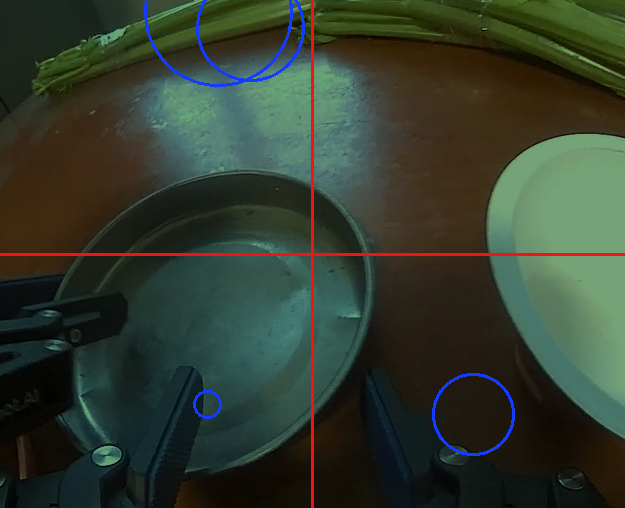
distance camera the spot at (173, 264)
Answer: roughly 182 mm
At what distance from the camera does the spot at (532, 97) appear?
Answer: roughly 223 mm
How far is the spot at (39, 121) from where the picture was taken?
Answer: roughly 368 mm
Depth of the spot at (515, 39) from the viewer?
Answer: roughly 235 mm
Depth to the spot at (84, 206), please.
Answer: roughly 234 mm
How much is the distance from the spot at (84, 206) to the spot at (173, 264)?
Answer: roughly 105 mm
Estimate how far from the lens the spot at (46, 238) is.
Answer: roughly 224 mm
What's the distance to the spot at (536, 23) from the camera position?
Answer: roughly 215 mm
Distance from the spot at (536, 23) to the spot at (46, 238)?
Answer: roughly 359 mm
